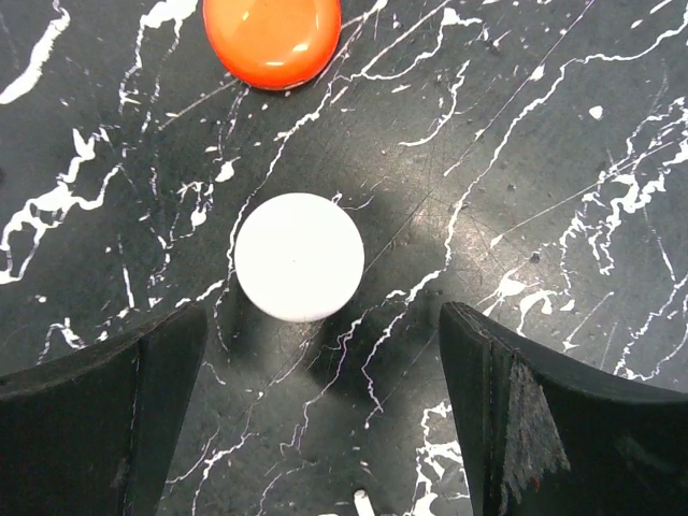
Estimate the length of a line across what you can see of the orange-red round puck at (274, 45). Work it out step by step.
Real span: about 4.4 cm
Edges: (212, 45), (335, 45)
Apparent span = 335 - 212 = 123 px
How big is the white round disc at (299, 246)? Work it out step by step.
Real span: about 4.9 cm
Edges: (299, 192), (299, 321)
Apparent span = 321 - 192 = 129 px
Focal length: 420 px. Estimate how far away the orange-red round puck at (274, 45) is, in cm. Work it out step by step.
Distance from the camera = focal length * real span / apparent span = 420 * 4.4 / 123 = 15.0 cm
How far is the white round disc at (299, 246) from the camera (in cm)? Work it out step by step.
Distance from the camera = focal length * real span / apparent span = 420 * 4.9 / 129 = 16.0 cm
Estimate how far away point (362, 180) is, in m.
0.169
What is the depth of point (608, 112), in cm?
15.9
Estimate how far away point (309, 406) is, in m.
0.182
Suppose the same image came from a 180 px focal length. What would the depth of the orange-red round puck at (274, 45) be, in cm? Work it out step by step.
Distance from the camera = focal length * real span / apparent span = 180 * 4.4 / 123 = 6.4 cm
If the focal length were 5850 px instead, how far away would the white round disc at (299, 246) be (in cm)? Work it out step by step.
Distance from the camera = focal length * real span / apparent span = 5850 * 4.9 / 129 = 222.2 cm
